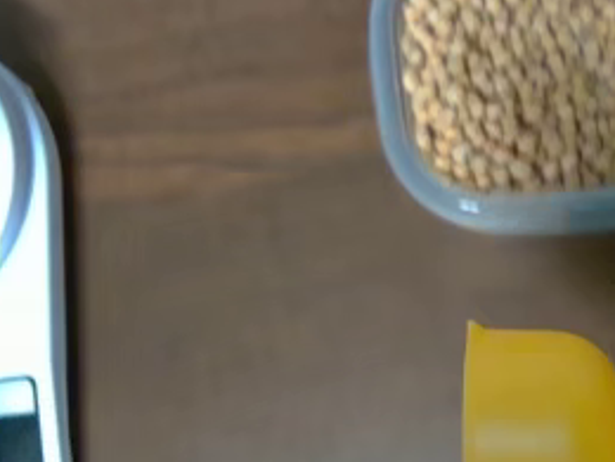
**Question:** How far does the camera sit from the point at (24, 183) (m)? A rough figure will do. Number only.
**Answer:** 0.35

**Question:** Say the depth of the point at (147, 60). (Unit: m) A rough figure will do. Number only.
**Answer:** 0.38

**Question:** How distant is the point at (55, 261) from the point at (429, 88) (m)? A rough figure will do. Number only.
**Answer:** 0.18

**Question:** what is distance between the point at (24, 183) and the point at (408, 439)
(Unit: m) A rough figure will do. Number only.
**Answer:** 0.19

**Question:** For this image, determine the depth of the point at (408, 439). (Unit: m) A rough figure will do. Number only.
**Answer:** 0.31

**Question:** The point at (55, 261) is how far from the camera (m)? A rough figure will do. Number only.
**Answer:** 0.35

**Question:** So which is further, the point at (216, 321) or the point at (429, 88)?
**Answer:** point at (216, 321)

